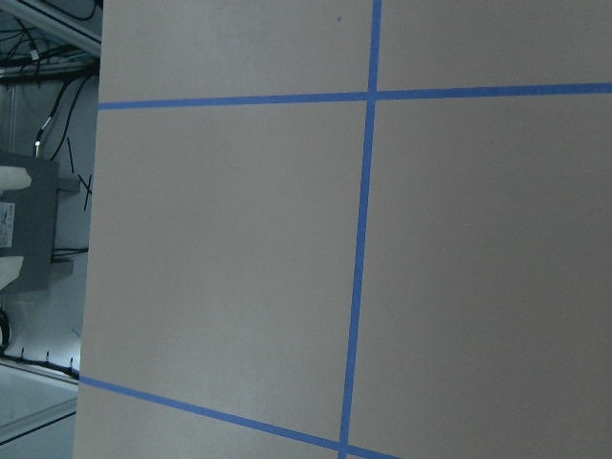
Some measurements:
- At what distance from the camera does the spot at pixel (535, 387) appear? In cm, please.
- 43.2 centimetres.
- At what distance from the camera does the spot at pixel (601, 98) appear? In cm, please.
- 41.4 centimetres.
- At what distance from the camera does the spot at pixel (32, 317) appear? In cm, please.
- 165.9 centimetres.
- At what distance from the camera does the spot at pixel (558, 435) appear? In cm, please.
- 42.5 centimetres.
